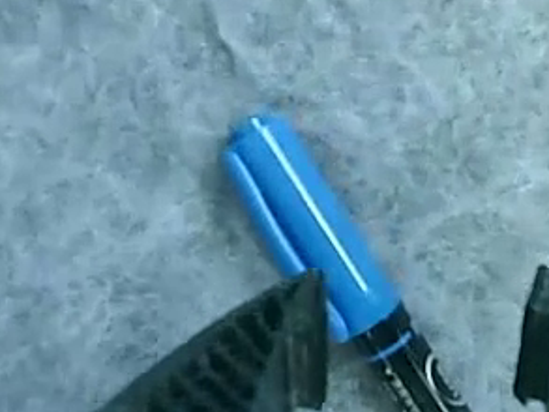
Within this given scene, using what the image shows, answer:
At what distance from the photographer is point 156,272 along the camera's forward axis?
151 millimetres

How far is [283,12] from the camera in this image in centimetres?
15.0

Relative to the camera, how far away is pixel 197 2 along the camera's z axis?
150mm

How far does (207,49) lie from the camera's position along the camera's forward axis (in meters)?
0.15

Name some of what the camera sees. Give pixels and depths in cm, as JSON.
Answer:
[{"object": "blue-capped pen", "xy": [308, 223], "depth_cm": 14.2}]

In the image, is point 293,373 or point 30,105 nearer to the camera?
point 293,373

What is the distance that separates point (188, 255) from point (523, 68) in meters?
0.07

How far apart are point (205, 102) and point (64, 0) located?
0.096 feet

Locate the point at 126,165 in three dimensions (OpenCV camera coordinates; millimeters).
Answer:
(-25, -7, 150)

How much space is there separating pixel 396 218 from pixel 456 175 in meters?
0.01

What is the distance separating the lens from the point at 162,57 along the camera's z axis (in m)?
0.15

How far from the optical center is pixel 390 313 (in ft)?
0.47

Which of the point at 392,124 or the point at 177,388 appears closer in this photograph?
the point at 177,388

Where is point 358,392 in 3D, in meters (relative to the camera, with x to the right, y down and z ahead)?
(0.015, 0.033, 0.153)

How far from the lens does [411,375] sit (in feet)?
0.47

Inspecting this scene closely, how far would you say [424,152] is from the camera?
0.15 m

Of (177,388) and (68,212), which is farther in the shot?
(68,212)
